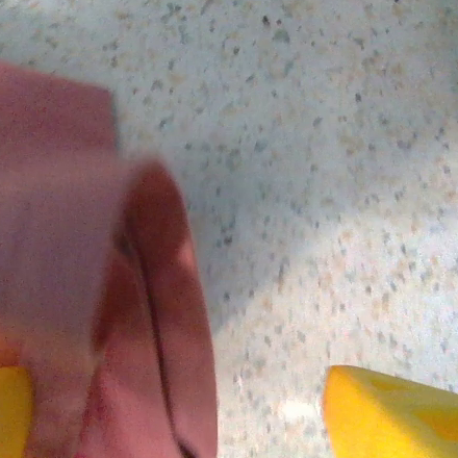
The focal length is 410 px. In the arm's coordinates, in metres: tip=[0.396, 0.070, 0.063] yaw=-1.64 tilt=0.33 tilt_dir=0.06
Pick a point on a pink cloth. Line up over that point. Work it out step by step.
Pink cloth: at (1, 242)
Spot straight below the gripper: (181, 329)
Gap right in the image ≈ -0.044 m
Gap up in the image ≈ 0.032 m
Image right, in the arm's axes = (cos(yaw), sin(yaw)) = (cos(-1.64), sin(-1.64)) = (-0.069, -0.998)
Image up, in the arm's axes = (-sin(yaw), cos(yaw)) = (0.998, -0.069)
Move = gap right · image right + gap up · image up = -0.044 · (-0.069, -0.998) + 0.032 · (0.998, -0.069) = (0.035, 0.042) m
Target = tip + move = (0.396, 0.070) + (0.035, 0.042) = (0.431, 0.112) m
Distance to move = √(0.035² + 0.042²) = 0.055 m
Lined up already (within 0.02 m)? 0.055 ≥ 0.02, so no
